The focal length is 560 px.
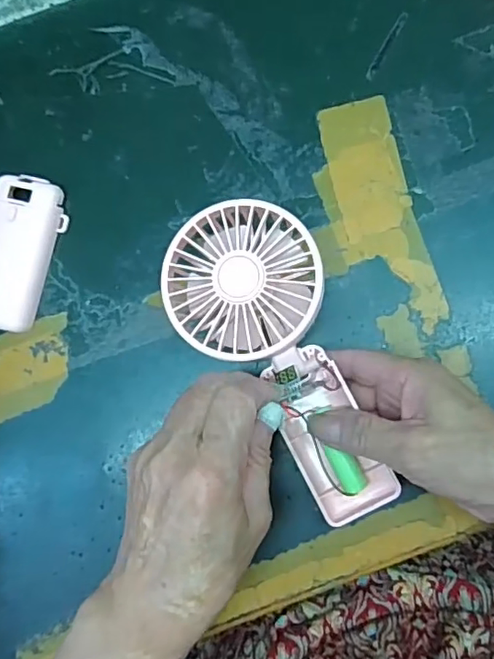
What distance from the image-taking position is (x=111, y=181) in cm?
36.2

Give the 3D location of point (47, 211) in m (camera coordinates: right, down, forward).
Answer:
(-0.119, -0.072, 0.357)

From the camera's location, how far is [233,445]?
0.820ft

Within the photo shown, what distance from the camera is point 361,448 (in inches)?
10.82

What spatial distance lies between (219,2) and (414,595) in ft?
1.28

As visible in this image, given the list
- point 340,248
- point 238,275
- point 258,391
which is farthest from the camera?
point 340,248

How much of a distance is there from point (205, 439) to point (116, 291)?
0.14 metres

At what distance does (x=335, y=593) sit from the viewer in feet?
1.13

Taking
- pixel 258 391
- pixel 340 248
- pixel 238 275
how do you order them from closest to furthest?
pixel 258 391, pixel 238 275, pixel 340 248

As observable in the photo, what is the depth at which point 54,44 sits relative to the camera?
14.76 inches

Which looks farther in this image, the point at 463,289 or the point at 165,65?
the point at 165,65

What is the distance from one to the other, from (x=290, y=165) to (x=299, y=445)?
0.562 feet

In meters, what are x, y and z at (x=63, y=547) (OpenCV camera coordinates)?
(-0.105, 0.127, 0.347)

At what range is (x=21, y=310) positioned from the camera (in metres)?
0.35

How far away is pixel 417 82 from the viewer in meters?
0.34

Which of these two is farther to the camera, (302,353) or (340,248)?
(340,248)

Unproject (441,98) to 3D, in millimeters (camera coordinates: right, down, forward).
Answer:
(123, -146, 338)

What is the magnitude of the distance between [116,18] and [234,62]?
8.3cm

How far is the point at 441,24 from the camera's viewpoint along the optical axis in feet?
1.12

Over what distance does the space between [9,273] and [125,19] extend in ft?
0.59

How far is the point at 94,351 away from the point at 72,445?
5.7cm

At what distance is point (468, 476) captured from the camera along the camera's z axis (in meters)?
0.24
